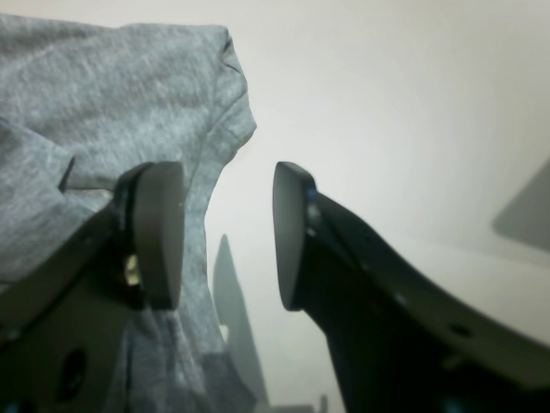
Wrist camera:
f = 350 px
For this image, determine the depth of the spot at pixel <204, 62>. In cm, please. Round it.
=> 18 centimeters.
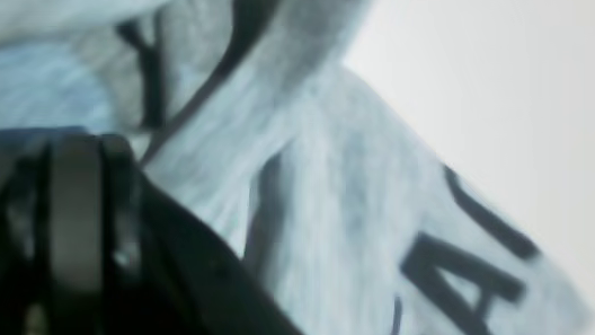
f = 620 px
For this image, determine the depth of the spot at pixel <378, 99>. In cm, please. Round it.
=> 18 centimeters.
